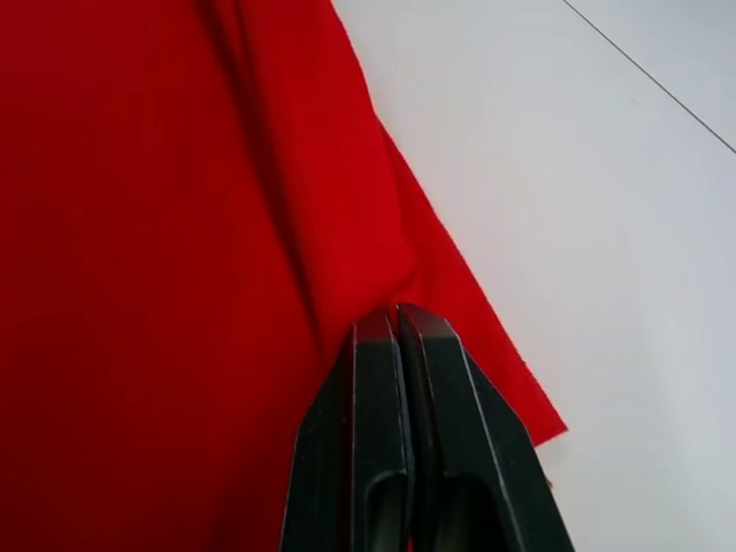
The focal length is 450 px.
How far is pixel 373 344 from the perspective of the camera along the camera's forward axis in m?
0.074

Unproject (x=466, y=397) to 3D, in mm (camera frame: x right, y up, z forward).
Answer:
(14, -18, 64)

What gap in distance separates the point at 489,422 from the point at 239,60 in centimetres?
12.0

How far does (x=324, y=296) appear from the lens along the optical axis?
0.321ft

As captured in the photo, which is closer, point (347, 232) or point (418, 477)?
point (418, 477)

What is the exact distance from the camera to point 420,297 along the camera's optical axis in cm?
10.4

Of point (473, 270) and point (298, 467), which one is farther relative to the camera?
point (473, 270)

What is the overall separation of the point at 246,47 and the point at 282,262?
0.068 m

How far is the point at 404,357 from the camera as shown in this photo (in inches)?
2.95

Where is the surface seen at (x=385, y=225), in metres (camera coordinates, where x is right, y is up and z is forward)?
(0.004, 0.011, 0.109)

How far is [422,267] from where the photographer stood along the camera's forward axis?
0.357 feet

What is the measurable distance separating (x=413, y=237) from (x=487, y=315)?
0.087ft

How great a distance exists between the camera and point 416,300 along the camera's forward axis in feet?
0.336

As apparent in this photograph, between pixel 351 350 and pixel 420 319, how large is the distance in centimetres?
1.5

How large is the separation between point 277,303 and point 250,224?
22 millimetres

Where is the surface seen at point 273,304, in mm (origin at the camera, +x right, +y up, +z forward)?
(-21, -7, 101)

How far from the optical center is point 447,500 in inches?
2.21

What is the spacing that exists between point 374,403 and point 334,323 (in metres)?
0.033

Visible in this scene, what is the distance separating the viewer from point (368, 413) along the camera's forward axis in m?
0.062

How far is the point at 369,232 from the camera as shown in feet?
0.351
